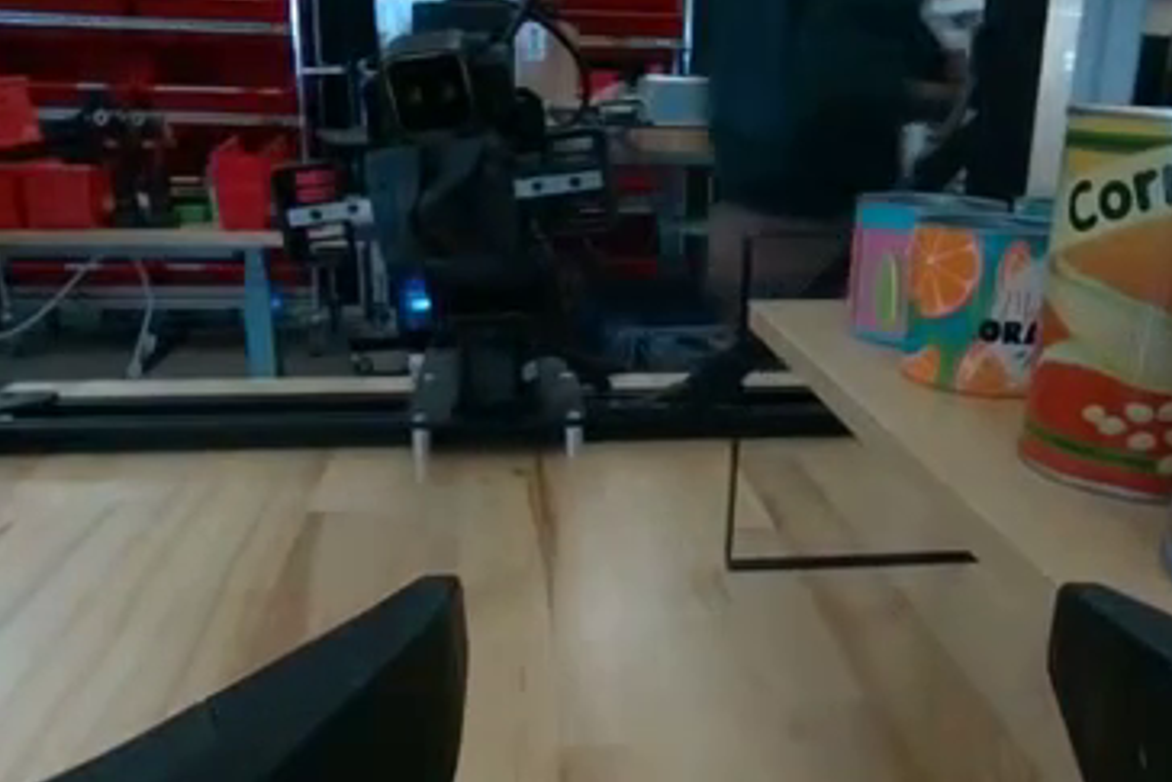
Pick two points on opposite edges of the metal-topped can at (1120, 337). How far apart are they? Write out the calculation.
Physical size ~ 9.6 cm
Endpoints: (1095, 487), (1160, 109)
Size in pixels = sqrt((1160 - 1095)**2 + (487 - 109)**2) = 384 px
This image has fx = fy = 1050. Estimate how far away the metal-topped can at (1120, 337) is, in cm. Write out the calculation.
Depth = focal length * physical size / size in pixels = 1050 * 9.6 / 384 = 26.2 cm
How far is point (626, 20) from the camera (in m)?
4.71
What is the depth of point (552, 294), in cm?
73.3
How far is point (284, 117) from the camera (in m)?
4.12
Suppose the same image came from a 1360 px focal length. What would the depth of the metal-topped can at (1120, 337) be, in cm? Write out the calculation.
Depth = focal length * physical size / size in pixels = 1360 * 9.6 / 384 = 34.0 cm
